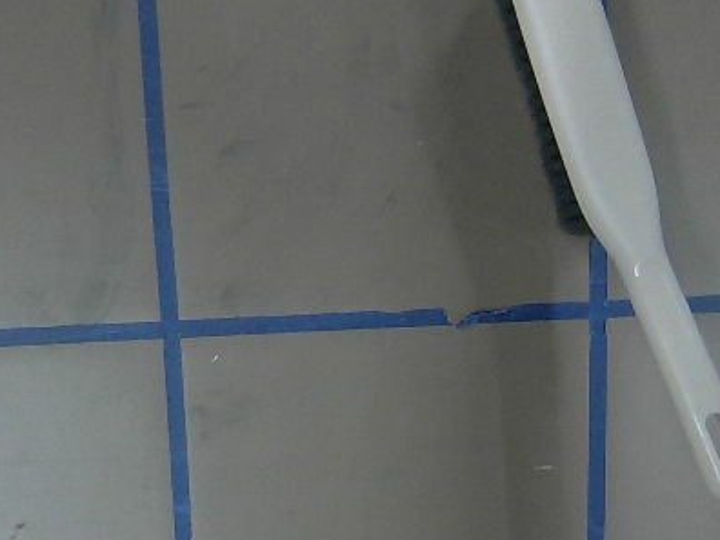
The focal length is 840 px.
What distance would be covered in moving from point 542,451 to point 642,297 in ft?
0.380

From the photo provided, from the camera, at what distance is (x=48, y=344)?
0.455m

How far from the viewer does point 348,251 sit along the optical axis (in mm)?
468

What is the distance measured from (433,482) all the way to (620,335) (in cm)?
13.5

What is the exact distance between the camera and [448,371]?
47.8 cm

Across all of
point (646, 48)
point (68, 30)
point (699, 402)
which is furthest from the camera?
point (646, 48)

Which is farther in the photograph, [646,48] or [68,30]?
[646,48]

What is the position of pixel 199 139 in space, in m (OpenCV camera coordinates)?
(-0.087, -0.071, 0.456)

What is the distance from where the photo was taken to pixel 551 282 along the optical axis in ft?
1.576

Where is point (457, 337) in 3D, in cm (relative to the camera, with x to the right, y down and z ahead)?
(5.4, 3.8, 47.7)

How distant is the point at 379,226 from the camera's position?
1.538 feet

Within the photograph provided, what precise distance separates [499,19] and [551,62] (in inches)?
2.36

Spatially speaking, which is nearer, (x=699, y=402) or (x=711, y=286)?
(x=699, y=402)

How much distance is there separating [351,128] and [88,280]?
0.167 m

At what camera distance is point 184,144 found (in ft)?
1.494

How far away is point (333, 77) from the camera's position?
0.461 m

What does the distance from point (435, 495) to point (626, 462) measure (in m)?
0.112

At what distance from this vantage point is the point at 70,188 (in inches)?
17.74

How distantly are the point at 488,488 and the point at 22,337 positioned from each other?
0.278 m

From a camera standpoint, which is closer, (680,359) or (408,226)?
(680,359)

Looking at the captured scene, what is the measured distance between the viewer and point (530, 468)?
0.487 m

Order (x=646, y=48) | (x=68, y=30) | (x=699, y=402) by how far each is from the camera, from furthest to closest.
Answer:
(x=646, y=48)
(x=68, y=30)
(x=699, y=402)

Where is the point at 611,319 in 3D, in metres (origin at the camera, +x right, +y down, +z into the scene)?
(0.141, 0.028, 0.485)
